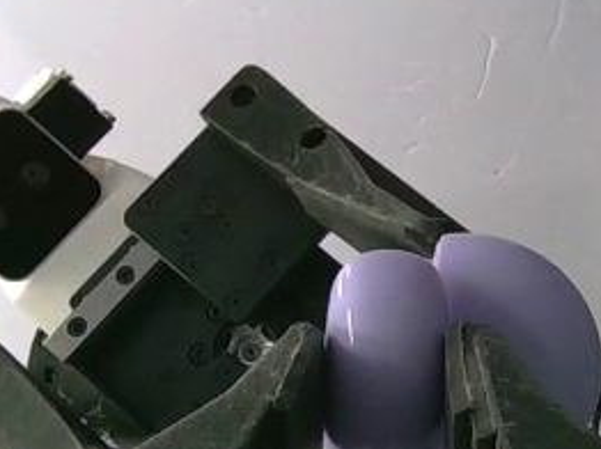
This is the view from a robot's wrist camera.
1. Please identify which of the spot at x=175, y=168 and the spot at x=189, y=74 is nearest the camera.
the spot at x=175, y=168
2. I want to know how far the spot at x=393, y=360 is from the camera. (in mm)
around 138 millimetres
3. Tell me how far into the scene the spot at x=60, y=257 sits, measured from the camera. (in mm)
around 288 millimetres
4. Camera-to-spot at x=471, y=168 range (mm)?
around 803 millimetres
